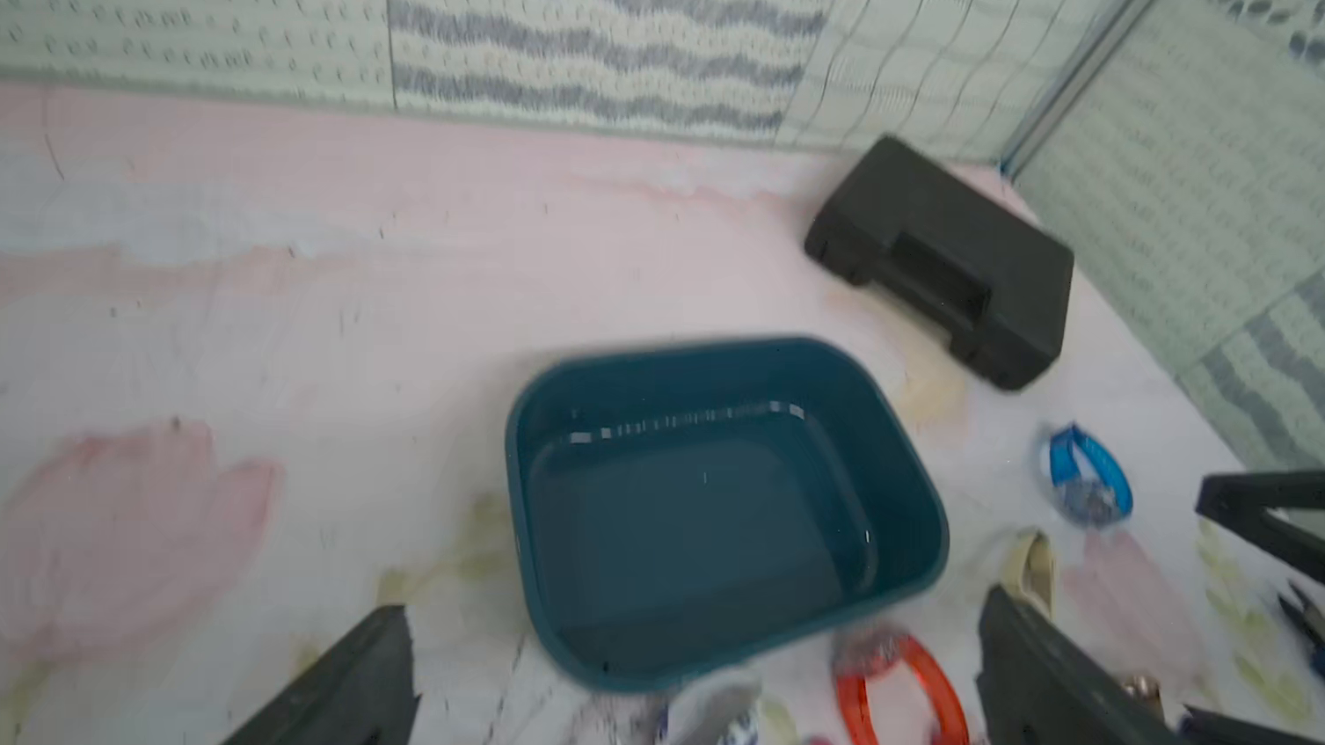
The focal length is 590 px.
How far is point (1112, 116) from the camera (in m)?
0.768
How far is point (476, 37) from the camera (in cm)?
52.5
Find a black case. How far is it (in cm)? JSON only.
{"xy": [907, 230], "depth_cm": 52.1}
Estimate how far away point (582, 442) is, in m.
0.369
